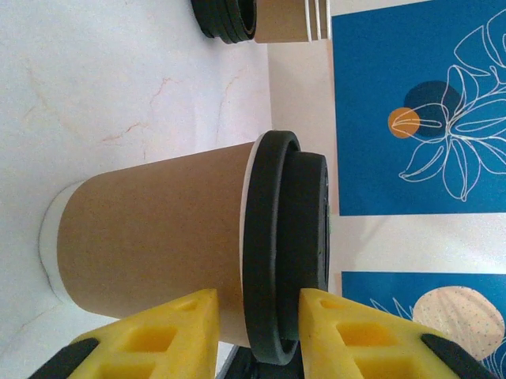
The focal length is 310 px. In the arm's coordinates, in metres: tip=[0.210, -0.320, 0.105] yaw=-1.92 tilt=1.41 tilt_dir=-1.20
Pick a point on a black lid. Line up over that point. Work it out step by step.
Black lid: pixel (285, 248)
Where the gripper would land: (258, 304)
Error right in the picture ≈ -0.001 m
Error up in the picture ≈ 0.017 m
Picture right, in the arm's axes = (cos(yaw), sin(yaw)) = (cos(-1.92), sin(-1.92)) = (-0.342, -0.940)
Picture up, in the arm's axes = (-sin(yaw), cos(yaw)) = (0.940, -0.342)
Move = error right × picture right + error up × picture up = -0.001 × (-0.342, -0.940) + 0.017 × (0.940, -0.342) = (0.016, -0.005) m
New position = tip + move = (0.210, -0.320) + (0.016, -0.005) = (0.226, -0.325) m
Distance to move = √(0.016² + (-0.005)²) = 0.017 m
Lined up already (within 0.02 m)? 0.017 < 0.02, so yes
